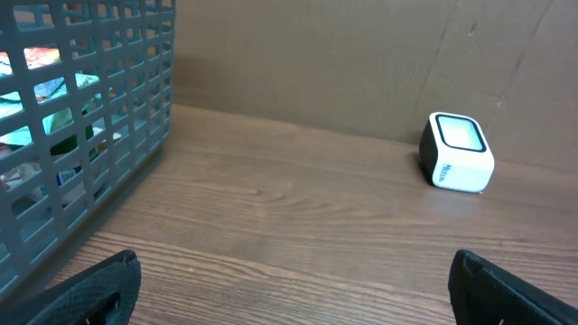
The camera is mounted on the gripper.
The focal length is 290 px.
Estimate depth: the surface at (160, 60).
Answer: About 359 mm
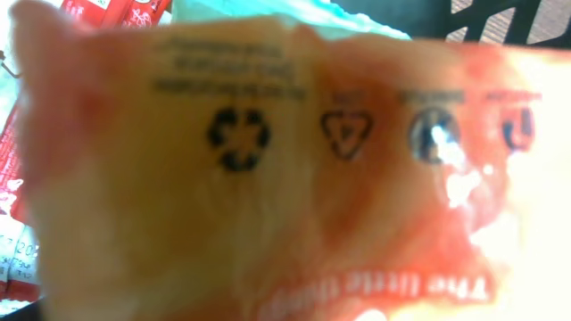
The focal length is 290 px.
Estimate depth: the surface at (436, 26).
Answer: About 159 mm
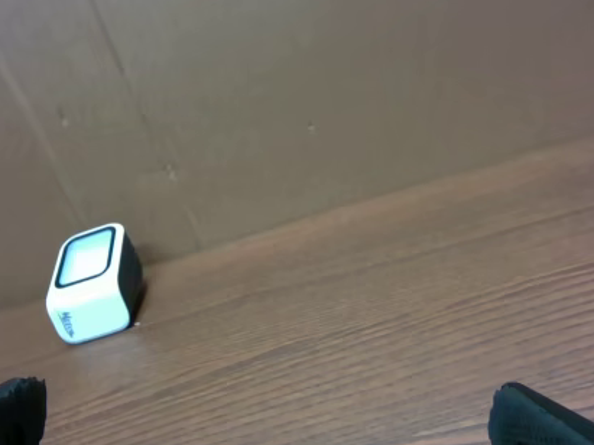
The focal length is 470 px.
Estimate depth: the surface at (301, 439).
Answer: About 311 mm
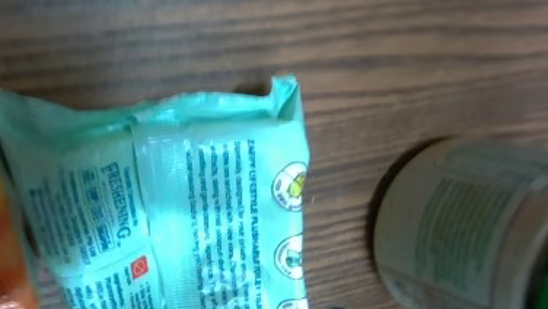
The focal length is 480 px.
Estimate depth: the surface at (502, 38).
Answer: About 182 mm
